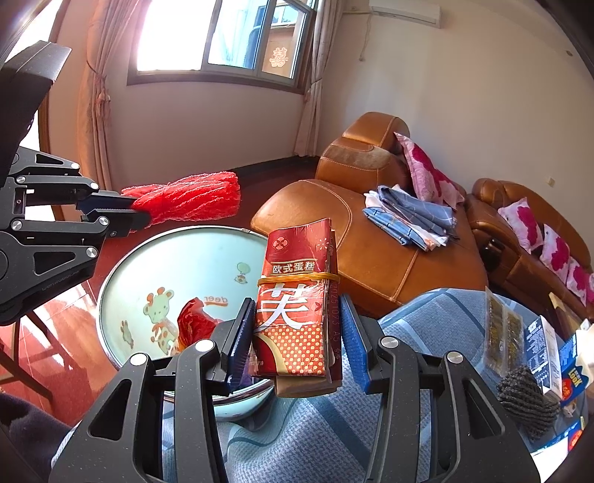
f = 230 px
Q1. depth of pixel (229, 278)
A1. Estimated at 31.9 centimetres.

Q2. depth from camera for pixel (363, 100)
A2. Somewhere near 208.9 centimetres.

Q3. Figure out whether pixel (464, 310) or pixel (298, 355) is nearer the camera.
A3. Pixel (298, 355).

Q4. need distance pixel (292, 52) to pixel (464, 310)
A4. About 260.8 centimetres, straight-line.

Q5. Pixel (153, 246) vs pixel (472, 158): is the first one farther from the camera?
A5. no

Q6. how far pixel (363, 100) from pixel (472, 158)
A6. That's roughly 133.6 centimetres.

Q7. What distance separates pixel (292, 52) from the camera?
A7. Maybe 178.0 centimetres.

